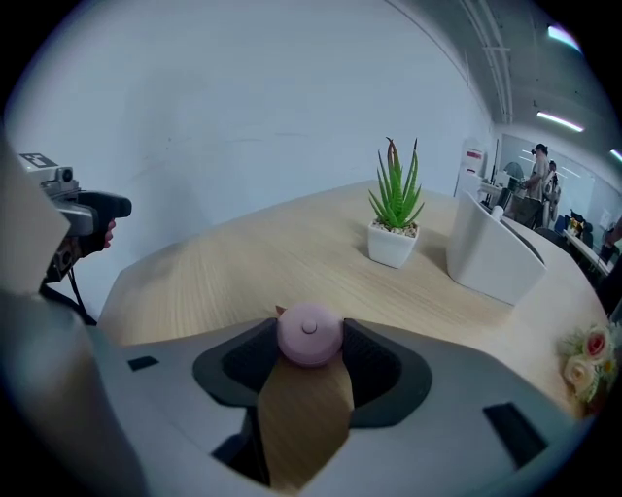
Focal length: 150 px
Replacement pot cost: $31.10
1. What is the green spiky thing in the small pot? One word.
Plant
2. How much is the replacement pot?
The replacement pot costs $31.10.
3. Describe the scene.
A gripper holds a round pink object above a light wooden table. A potted plant and a white container stand on the table, with some flowers off to the right. People and ceiling lights are visible in the room behind.
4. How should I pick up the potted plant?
Grip the pot gently and keep it upright.
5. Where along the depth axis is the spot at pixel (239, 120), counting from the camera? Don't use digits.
Three hundred ninety millimetres
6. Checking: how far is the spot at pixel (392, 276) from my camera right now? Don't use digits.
One hundred fifty-one millimetres
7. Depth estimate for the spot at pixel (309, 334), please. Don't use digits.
Ninety-six millimetres
